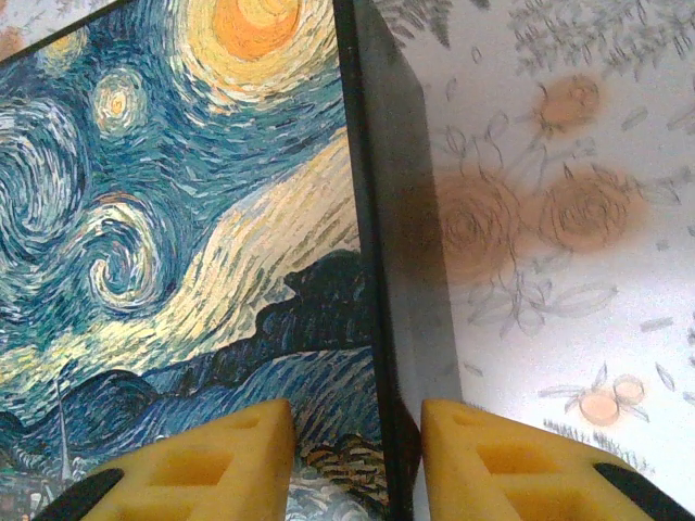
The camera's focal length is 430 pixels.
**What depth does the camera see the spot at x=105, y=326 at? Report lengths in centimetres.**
11.7cm

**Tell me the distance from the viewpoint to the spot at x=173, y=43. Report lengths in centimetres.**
11.0cm

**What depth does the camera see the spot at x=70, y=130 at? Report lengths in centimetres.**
12.4cm

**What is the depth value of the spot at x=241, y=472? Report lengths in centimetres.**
6.3cm

